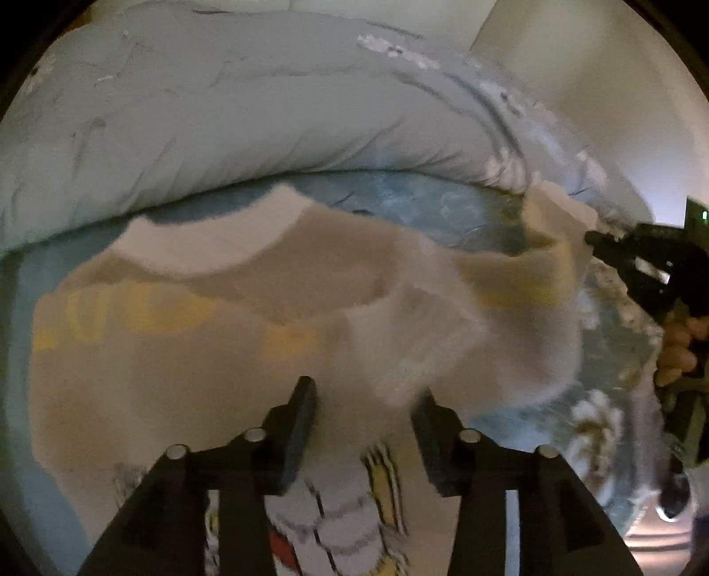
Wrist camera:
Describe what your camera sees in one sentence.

A beige sweatshirt with a pale collar and yellow markings lies partly folded on a blue flowered bedsheet, with a bunched-up pale blue duvet behind it, my black gripper jaws in front, and a hand holding another black gripper at the right.

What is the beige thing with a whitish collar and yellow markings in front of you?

A sweatshirt

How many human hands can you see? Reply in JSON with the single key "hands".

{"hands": 1}

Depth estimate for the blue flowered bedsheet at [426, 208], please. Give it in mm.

252 mm

